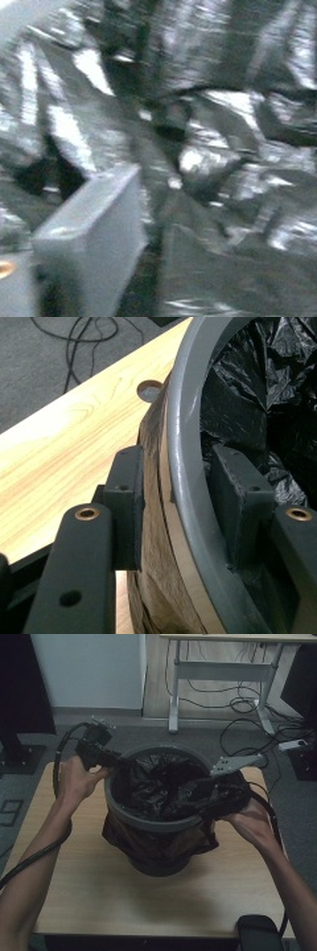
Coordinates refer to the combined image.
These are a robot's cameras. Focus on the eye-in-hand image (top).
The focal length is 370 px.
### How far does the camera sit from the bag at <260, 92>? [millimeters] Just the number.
243

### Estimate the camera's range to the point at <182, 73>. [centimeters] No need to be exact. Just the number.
24

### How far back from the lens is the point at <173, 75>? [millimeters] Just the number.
244

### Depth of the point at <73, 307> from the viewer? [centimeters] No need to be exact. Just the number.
7

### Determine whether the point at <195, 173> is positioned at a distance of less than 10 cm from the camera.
Nope.

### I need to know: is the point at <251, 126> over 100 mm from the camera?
Yep.

